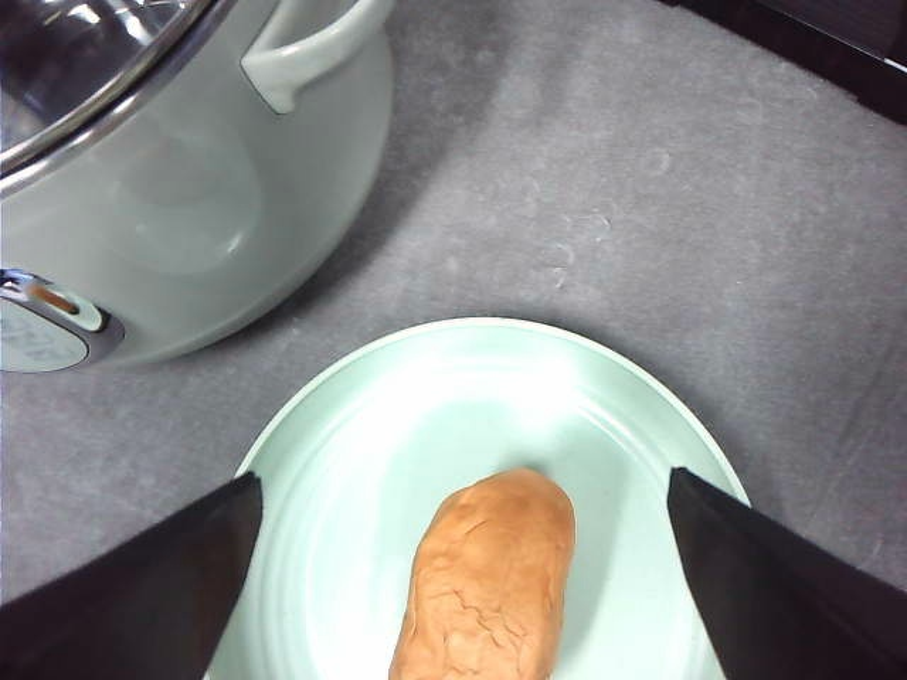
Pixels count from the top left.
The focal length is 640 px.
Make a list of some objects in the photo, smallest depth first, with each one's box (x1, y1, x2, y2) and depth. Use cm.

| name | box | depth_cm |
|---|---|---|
| orange-brown bread roll | [390, 469, 575, 680] | 19.4 |
| gray rice cooker | [0, 0, 393, 371] | 19.9 |
| light green plate | [210, 319, 745, 680] | 26.5 |

